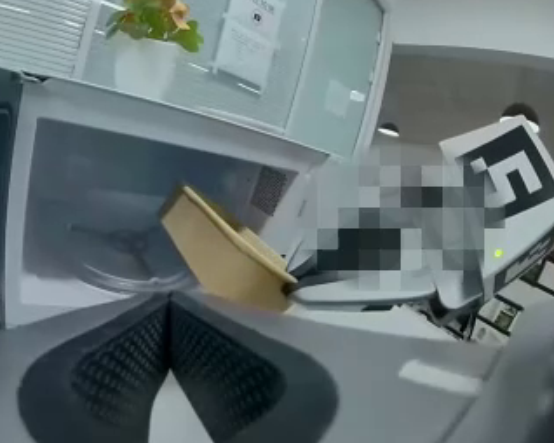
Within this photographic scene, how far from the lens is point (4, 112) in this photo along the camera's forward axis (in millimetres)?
78

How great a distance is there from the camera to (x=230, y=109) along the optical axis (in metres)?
1.122

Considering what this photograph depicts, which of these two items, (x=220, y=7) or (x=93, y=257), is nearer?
(x=93, y=257)

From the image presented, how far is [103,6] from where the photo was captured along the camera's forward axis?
1.789ft

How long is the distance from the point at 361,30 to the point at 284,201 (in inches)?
79.12

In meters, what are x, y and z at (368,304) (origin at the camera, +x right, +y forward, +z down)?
(0.064, 0.194, 0.057)

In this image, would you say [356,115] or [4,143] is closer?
[4,143]

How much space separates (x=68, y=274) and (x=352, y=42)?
2080mm

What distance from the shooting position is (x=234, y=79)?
1.065 metres

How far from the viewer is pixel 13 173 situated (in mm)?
117

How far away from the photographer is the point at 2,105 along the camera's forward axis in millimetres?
73

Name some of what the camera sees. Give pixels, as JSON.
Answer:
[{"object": "container", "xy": [218, 243]}]

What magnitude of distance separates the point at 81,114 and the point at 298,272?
204mm

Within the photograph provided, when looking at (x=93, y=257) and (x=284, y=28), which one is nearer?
(x=93, y=257)

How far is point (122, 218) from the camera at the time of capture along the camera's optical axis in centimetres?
36.6

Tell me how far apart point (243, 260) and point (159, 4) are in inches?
10.65

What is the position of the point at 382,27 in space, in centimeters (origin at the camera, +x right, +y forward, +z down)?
(99.0, 189.5, -148.3)

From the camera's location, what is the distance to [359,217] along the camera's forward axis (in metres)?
0.222
